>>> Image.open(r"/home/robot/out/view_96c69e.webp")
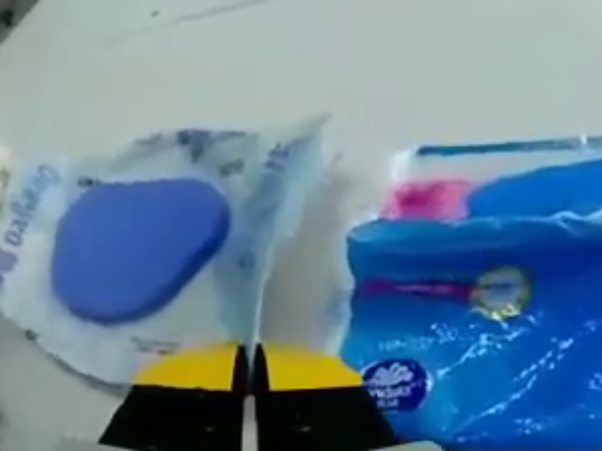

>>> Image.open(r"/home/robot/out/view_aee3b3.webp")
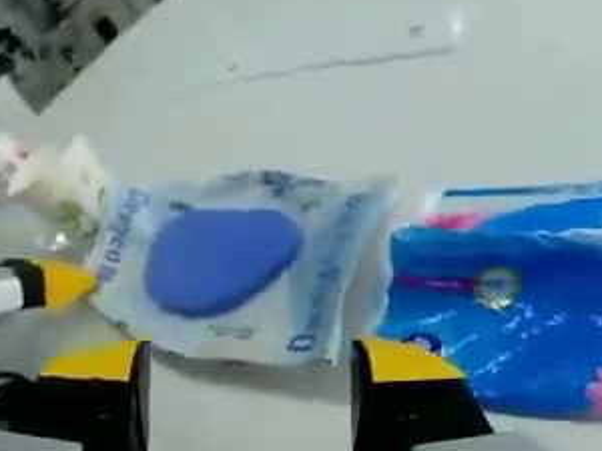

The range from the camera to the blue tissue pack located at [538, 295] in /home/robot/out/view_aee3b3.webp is 156 millimeters.
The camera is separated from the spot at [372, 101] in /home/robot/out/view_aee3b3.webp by 303 millimeters.
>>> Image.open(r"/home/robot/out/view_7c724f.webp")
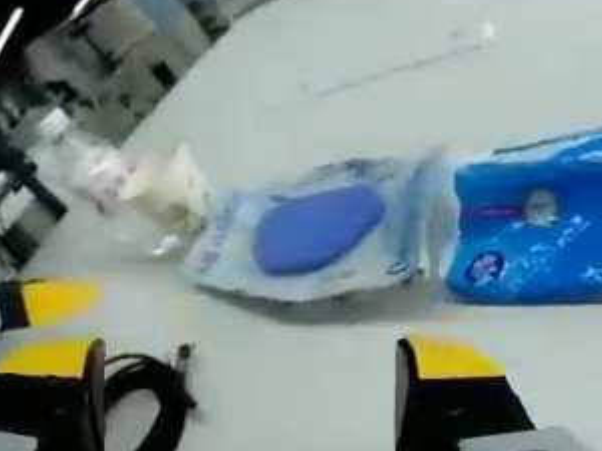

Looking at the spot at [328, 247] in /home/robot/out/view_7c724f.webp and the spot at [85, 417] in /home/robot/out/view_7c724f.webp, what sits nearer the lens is the spot at [85, 417] in /home/robot/out/view_7c724f.webp.
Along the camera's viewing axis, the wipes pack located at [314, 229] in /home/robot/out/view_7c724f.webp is 295 millimeters out.
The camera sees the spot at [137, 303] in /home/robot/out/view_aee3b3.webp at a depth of 245 millimeters.
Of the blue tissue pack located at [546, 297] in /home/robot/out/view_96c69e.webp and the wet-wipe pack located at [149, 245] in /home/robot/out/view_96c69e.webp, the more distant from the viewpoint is the wet-wipe pack.
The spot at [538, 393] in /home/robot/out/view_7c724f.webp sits 155 millimeters from the camera.
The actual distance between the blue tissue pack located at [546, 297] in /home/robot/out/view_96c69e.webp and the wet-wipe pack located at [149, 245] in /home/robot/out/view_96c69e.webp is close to 155 millimeters.
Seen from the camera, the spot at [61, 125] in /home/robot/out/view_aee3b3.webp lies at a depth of 587 millimeters.
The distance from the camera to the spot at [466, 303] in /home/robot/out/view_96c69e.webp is 122 millimeters.
